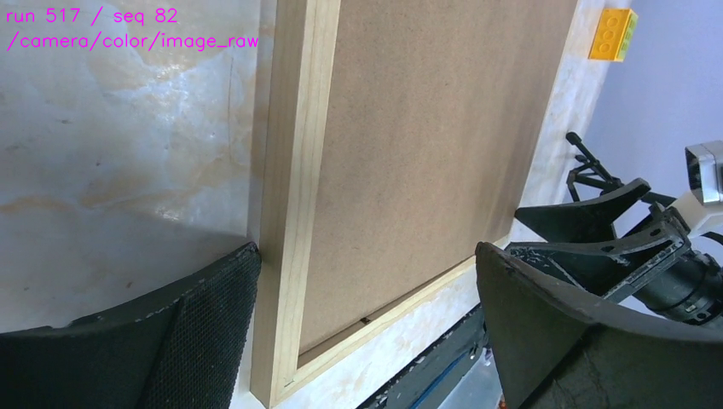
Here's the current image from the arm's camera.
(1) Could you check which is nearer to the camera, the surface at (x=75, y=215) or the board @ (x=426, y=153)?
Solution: surface at (x=75, y=215)
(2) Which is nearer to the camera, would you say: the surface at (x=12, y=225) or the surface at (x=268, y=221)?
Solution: surface at (x=12, y=225)
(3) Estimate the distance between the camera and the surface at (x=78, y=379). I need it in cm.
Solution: 5.5
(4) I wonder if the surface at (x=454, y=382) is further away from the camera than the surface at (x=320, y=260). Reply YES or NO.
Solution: YES.
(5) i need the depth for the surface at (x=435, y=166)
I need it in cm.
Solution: 23.6
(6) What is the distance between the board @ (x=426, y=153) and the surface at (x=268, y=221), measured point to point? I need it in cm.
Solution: 11.3
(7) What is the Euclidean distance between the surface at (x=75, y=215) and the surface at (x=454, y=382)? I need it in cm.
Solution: 48.4
